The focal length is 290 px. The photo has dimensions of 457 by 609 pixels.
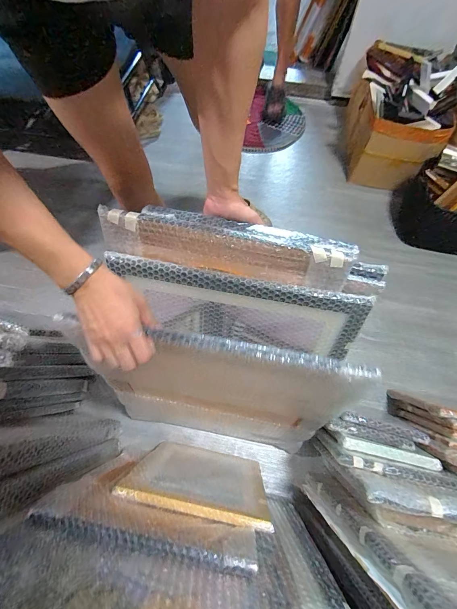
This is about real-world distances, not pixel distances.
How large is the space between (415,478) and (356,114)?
53.81 inches

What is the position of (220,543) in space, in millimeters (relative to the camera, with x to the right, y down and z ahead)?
(-12, 339, 410)

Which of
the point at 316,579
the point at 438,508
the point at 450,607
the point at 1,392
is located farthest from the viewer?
the point at 1,392

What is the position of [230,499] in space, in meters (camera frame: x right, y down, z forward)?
(0.004, 0.362, 0.538)

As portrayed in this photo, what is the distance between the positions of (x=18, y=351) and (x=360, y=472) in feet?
2.319

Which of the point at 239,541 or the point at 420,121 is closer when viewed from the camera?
the point at 239,541

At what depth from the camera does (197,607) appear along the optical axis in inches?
12.24

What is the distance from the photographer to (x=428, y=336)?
3.163 ft

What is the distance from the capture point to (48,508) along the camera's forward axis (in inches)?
16.53

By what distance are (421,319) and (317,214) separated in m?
0.572

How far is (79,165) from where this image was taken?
1345 mm

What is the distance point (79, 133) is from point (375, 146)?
1078mm

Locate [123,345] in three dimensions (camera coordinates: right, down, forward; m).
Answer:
(-0.134, 0.053, 0.372)

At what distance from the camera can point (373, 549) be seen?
1.406ft

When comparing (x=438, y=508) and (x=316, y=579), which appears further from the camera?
(x=438, y=508)

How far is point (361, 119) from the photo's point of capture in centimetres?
118.9

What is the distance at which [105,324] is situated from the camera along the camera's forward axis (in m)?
0.362

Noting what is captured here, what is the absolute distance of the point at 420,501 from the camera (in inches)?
17.98

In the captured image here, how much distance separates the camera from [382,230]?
3.864 ft

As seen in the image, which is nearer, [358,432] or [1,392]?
[1,392]

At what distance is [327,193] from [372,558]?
48.21 inches

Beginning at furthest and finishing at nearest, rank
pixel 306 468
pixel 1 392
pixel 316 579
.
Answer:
1. pixel 306 468
2. pixel 1 392
3. pixel 316 579

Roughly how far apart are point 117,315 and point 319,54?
1.996 m
